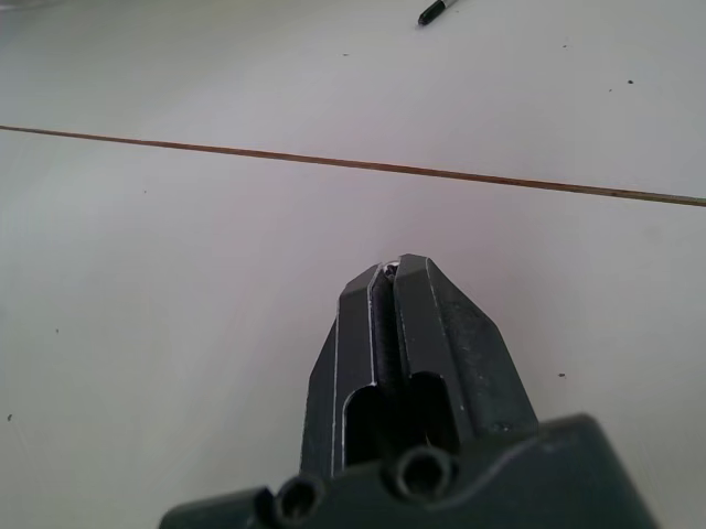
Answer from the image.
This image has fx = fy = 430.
**What is the distance between the camera and the surface at (579, 348) (cm)?**
9.4 cm

**What is the distance between the camera and the surface at (480, 366) (cm)?**
6.2 cm

**What is the distance between the camera and the surface at (438, 209) (cm)?**
12.9 cm

**What is the distance between the camera and the surface at (680, 248) (cm)?**
10.2 cm

**What is the distance between the camera and the surface at (590, 194) (cm)?**
11.7 cm

**What is the distance between the camera and the surface at (441, 367) (cm)?**
6.1 cm

**Camera distance of the surface at (635, 234) (cm)?**
10.7 cm

